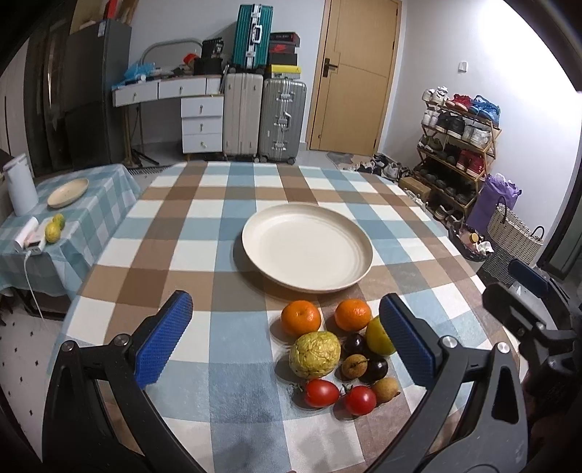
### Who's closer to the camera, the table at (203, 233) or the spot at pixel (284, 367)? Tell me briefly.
The spot at pixel (284, 367).

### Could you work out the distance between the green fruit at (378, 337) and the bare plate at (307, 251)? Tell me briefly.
Roughly 0.203 m.

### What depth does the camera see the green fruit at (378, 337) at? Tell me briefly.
The green fruit at (378, 337) sits about 0.226 m away.

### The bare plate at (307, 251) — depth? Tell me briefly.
0.395 m or so.

